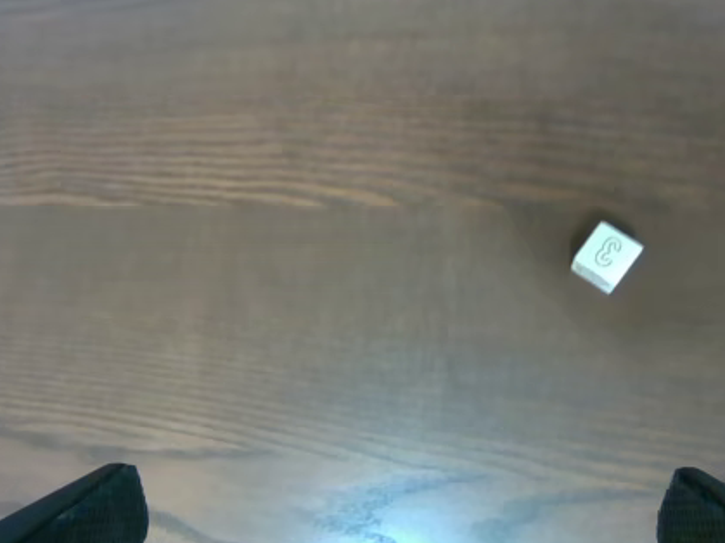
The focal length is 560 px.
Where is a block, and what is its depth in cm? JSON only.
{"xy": [609, 251], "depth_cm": 34.6}
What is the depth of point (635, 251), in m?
0.34
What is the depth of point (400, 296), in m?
0.40
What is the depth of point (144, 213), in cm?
45.6
